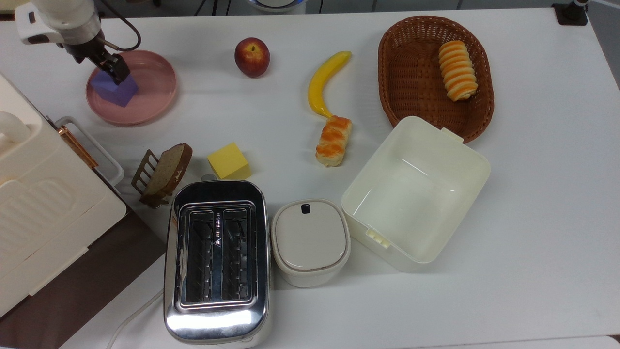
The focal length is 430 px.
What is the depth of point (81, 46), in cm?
76.3
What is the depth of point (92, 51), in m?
0.791
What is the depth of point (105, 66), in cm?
85.5
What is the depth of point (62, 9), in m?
0.658
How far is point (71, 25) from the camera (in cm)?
69.9
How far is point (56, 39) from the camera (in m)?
0.725
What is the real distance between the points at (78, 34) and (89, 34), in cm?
2.1
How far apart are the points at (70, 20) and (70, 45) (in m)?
0.086
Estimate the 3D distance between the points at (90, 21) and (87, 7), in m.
0.025
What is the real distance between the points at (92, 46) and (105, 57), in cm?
4.6
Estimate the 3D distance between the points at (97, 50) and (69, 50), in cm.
4.6
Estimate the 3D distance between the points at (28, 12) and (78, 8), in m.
0.107
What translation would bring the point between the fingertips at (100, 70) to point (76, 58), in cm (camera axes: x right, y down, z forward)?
-3.8, -1.9, -2.3
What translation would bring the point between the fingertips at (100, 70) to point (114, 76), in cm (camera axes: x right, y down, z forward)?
5.0, 2.5, -4.6
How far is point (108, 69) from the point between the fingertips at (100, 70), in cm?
7.5
